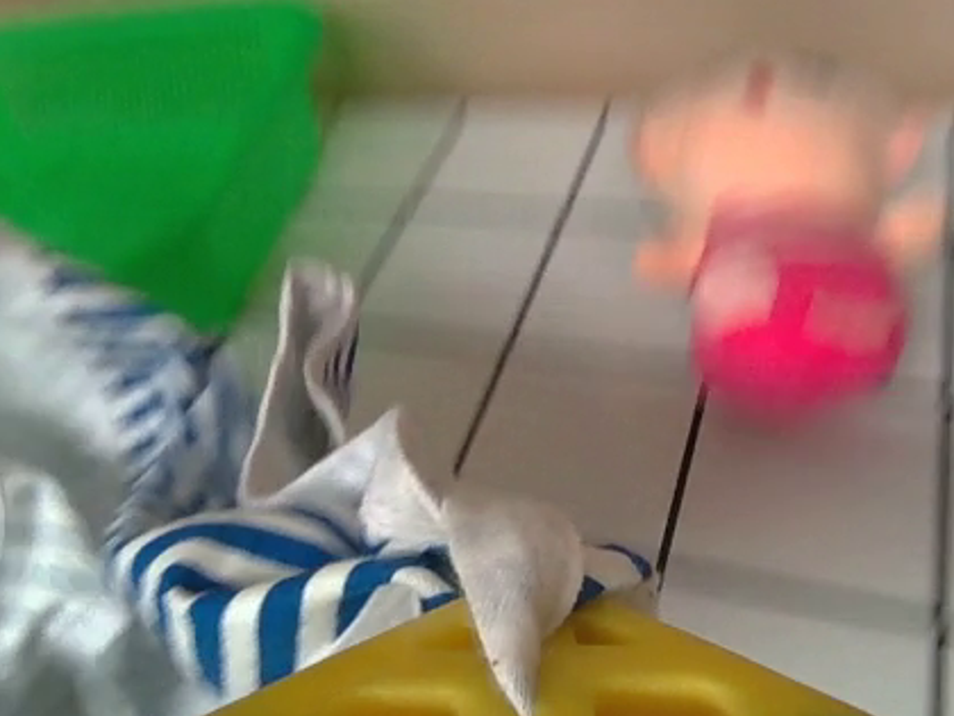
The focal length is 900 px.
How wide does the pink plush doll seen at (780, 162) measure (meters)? 0.117 meters
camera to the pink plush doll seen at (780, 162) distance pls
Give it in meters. 0.376 meters or so.
